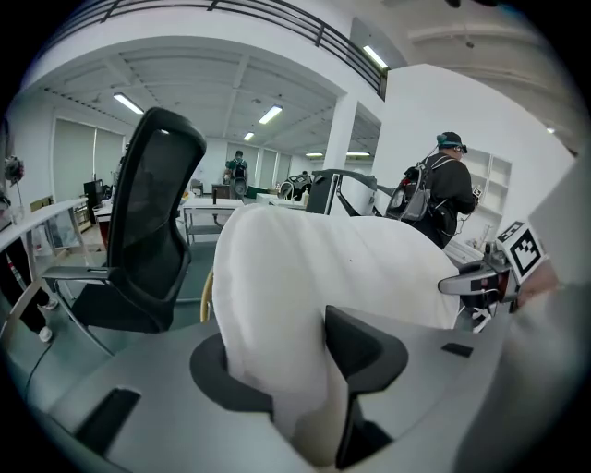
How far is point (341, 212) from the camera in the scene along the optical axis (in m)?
1.33

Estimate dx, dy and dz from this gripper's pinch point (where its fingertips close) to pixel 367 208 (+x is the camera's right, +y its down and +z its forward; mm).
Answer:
(721, -359, 1228)

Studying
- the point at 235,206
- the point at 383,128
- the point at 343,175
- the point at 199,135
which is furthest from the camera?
the point at 383,128

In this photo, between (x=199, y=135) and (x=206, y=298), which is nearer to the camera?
(x=206, y=298)

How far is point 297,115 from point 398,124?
2.31 meters

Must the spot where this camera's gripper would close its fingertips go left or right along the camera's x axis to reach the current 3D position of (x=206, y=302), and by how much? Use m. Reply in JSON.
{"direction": "left", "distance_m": 0.196}

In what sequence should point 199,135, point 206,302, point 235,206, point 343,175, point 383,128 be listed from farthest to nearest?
point 383,128, point 235,206, point 343,175, point 199,135, point 206,302

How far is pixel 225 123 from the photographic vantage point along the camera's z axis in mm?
3205

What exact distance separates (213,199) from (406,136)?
2.84 meters

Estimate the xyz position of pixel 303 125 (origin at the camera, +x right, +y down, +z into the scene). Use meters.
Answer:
(0.154, -2.983, 3.098)

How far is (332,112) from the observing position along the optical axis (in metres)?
2.27

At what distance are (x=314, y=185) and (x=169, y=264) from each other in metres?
1.45

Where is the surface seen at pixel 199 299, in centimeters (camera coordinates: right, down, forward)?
(-66.6, 42.0, 78.3)

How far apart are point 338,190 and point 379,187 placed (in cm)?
71.5

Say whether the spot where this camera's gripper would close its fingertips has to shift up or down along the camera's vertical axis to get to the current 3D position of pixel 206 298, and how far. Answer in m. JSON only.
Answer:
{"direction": "down", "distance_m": 0.073}

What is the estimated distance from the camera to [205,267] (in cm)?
115.7

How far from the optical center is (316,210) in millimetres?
1518

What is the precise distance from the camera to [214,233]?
1.54m

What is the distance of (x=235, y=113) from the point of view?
2.81 m

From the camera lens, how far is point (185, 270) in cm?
49.8

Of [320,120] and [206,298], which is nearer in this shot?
[206,298]

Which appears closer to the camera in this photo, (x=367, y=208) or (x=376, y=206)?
(x=367, y=208)

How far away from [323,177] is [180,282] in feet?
4.77

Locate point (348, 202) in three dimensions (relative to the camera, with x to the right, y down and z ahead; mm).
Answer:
(491, -337, 1276)

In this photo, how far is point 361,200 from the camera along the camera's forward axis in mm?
1242

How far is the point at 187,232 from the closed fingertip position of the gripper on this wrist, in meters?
1.80

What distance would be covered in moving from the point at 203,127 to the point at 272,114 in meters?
3.26
